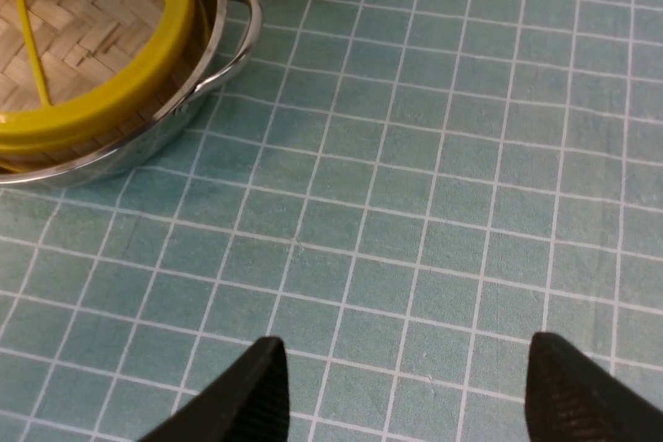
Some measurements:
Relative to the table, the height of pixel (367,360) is 0 centimeters.
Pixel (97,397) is 0 centimeters above the table.
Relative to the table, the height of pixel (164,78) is 7 centimeters.
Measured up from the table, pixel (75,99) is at 8 centimeters.
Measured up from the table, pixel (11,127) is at 8 centimeters.
